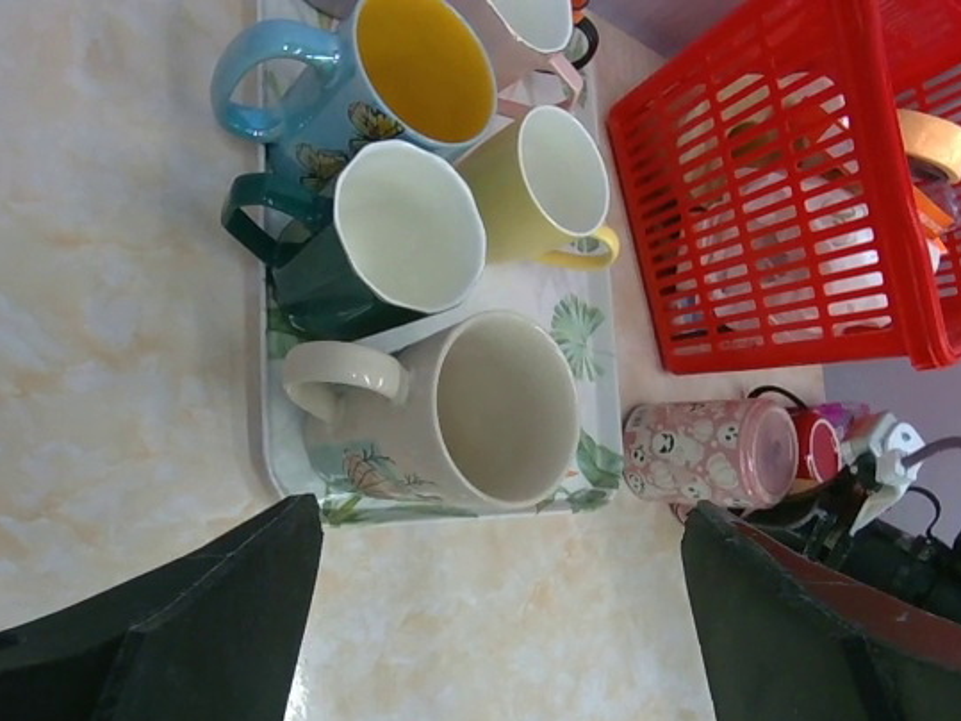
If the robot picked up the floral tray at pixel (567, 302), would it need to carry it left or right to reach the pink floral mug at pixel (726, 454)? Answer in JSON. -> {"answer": "right"}
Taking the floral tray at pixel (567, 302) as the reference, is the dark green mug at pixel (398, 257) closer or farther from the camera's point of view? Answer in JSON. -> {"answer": "closer"}
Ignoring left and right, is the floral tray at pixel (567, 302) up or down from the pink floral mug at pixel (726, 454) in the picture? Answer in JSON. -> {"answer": "up"}
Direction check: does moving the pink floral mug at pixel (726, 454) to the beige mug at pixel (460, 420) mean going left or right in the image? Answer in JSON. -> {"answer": "left"}
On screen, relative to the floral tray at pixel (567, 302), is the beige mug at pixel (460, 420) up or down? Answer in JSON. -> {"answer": "down"}
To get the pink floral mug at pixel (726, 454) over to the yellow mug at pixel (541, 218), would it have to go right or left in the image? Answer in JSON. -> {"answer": "left"}
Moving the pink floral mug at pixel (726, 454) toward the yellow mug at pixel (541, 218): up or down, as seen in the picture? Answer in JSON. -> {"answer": "up"}
